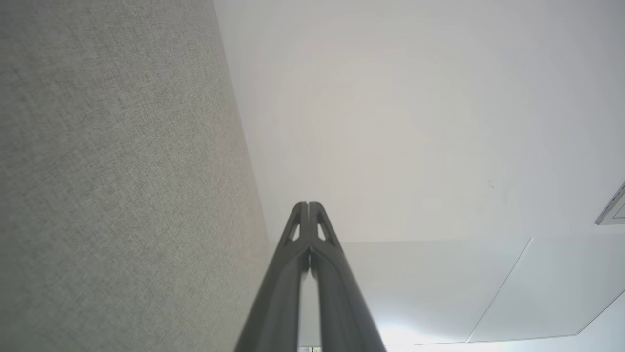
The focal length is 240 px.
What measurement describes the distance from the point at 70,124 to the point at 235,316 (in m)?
0.287

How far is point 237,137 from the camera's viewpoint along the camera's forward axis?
389mm

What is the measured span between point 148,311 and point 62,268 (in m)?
0.075

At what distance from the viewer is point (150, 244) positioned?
17.7 cm

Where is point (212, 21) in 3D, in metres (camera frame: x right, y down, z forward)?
(-0.135, -0.222, 0.316)

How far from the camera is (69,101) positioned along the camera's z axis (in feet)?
0.399

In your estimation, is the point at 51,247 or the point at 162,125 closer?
the point at 51,247

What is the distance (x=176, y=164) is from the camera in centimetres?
21.0

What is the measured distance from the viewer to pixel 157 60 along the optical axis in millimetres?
190

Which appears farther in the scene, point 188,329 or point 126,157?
point 188,329

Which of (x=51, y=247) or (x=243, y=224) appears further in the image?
(x=243, y=224)

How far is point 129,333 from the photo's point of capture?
0.156 metres

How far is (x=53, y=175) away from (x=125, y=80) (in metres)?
0.079

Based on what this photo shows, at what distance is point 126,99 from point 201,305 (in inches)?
7.79

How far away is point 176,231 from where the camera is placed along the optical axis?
0.673 feet

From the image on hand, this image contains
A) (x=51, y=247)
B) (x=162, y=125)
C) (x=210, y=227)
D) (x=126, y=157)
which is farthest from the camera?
(x=210, y=227)

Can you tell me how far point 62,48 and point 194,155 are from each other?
13.0 centimetres

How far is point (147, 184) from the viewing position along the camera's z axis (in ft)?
0.575

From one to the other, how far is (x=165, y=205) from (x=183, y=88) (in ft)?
0.382

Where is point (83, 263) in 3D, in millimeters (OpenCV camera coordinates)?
(-129, 44, 129)

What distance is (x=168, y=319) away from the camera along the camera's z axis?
19.3cm

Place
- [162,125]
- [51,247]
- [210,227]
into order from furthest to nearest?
[210,227], [162,125], [51,247]

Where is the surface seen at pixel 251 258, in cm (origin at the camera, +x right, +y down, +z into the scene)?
(-10.4, 12.4, 40.9)
